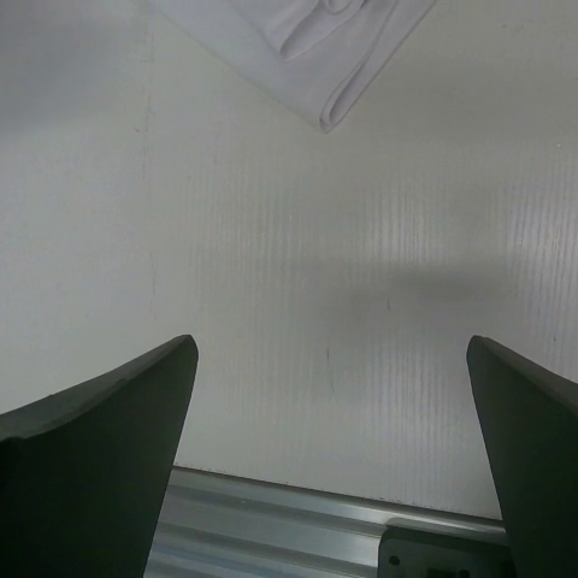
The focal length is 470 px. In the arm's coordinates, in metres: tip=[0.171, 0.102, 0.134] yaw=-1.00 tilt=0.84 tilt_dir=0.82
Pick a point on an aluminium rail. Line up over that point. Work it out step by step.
Aluminium rail: at (283, 530)
Going straight down, the gripper lands at: (388, 304)
Gap right in the picture ≈ -0.067 m
Gap up in the picture ≈ -0.149 m
Picture right, in the arm's axes = (cos(yaw), sin(yaw)) = (cos(-1.00), sin(-1.00)) = (0.540, -0.841)
Picture up, in the arm's axes = (-sin(yaw), cos(yaw)) = (0.841, 0.540)
Move = gap right × picture right + gap up × picture up = -0.067 × (0.540, -0.841) + (-0.149) × (0.841, 0.540) = (-0.161, -0.024) m
New position = tip + move = (0.171, 0.102) + (-0.161, -0.024) = (0.010, 0.078) m
Distance to move = √((-0.161)² + (-0.024)²) = 0.163 m
Lined up before moving (within 0.02 m)? 0.163 ≥ 0.02, so no
